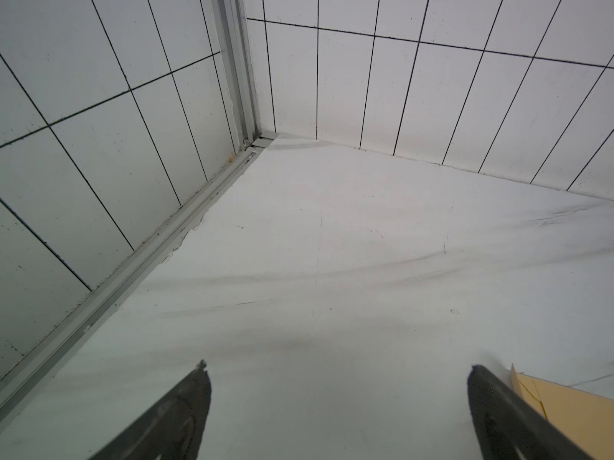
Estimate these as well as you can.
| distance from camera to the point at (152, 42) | 335 mm |
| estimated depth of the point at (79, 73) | 272 mm |
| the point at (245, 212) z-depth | 368 mm |
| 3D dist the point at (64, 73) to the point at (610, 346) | 570 mm |
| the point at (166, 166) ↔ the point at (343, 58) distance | 322 mm |
